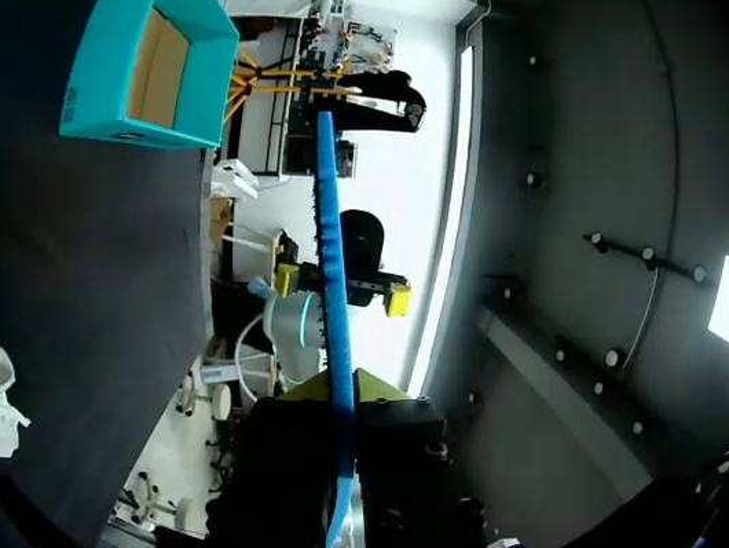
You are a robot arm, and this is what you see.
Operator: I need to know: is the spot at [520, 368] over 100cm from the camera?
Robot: Yes
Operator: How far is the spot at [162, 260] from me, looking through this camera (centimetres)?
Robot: 59.0
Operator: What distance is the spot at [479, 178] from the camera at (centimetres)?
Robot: 281.5
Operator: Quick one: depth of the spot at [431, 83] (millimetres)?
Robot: 2794
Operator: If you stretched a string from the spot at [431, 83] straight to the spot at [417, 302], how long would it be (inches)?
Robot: 104.7
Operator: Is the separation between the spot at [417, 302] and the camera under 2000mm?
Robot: No
